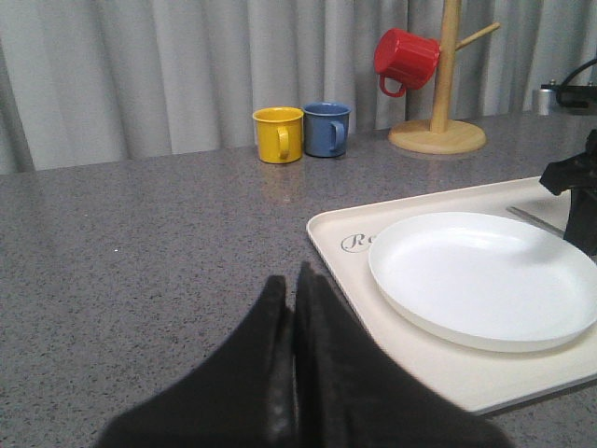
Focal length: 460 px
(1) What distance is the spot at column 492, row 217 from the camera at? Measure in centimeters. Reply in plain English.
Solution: Roughly 46.1 cm from the viewpoint.
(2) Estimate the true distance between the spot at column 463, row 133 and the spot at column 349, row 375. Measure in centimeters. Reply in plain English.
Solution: Roughly 73.5 cm in a straight line.
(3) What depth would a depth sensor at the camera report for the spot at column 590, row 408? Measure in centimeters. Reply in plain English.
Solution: Maybe 28.3 cm.
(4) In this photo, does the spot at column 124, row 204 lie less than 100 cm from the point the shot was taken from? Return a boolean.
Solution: True
